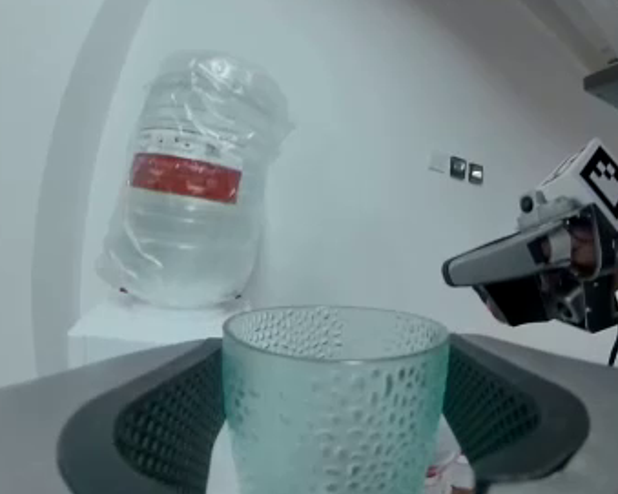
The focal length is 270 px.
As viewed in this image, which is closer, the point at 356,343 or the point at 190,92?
the point at 356,343

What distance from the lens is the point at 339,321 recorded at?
0.11 metres

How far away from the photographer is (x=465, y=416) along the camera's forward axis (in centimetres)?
7.1

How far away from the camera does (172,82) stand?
36.3 cm

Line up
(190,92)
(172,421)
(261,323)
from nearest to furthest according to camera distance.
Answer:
(172,421), (261,323), (190,92)

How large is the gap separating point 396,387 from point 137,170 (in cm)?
43.3

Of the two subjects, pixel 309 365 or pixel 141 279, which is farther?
pixel 141 279

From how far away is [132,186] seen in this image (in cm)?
36.7

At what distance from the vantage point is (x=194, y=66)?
1.214ft

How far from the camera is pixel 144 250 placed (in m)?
0.38

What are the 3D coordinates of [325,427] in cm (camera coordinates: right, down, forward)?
(0.4, 4.7, 6.6)

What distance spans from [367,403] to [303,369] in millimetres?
18

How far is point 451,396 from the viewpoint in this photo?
0.08 m

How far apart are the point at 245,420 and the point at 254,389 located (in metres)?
0.01

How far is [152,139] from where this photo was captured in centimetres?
35.9

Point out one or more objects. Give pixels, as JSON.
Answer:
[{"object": "pale green dimpled glass cup", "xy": [334, 445]}]

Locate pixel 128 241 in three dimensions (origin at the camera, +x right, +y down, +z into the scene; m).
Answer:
(-0.271, -0.002, 0.378)

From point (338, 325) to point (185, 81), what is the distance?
441 mm
